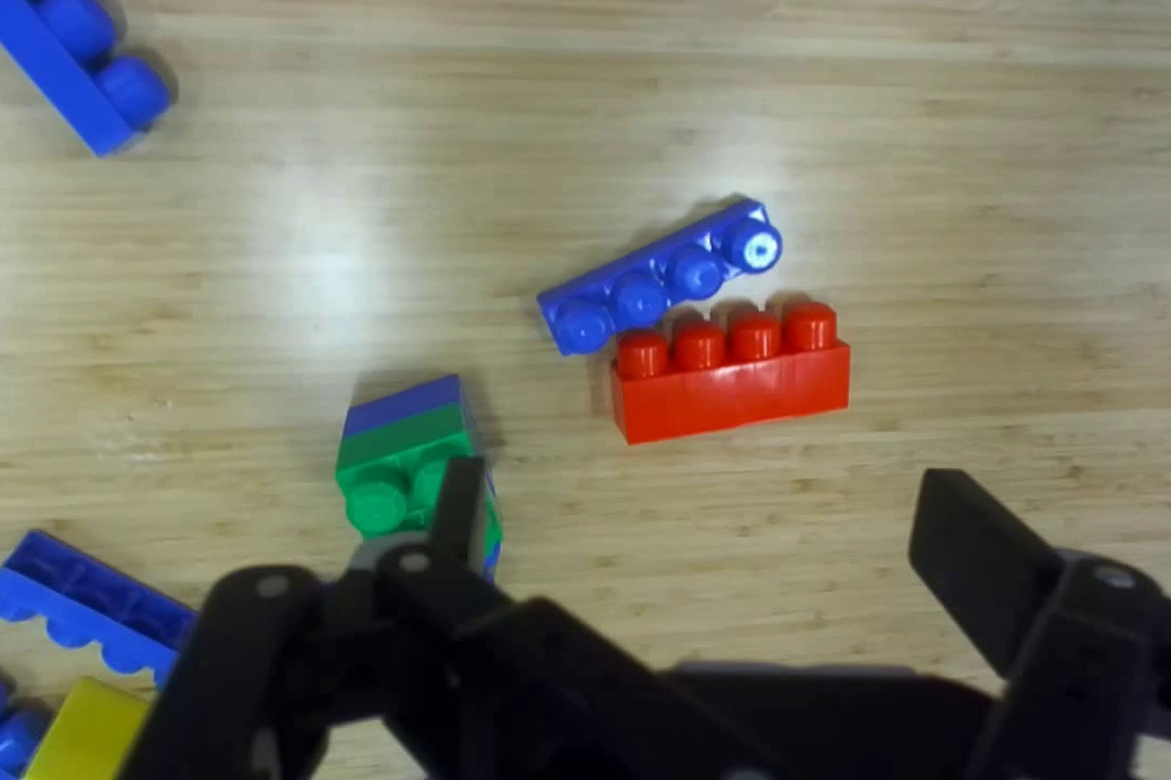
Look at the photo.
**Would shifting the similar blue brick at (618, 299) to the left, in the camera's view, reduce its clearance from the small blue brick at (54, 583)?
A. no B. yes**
B.

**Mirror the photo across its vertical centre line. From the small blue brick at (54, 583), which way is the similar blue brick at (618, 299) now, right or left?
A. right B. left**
B.

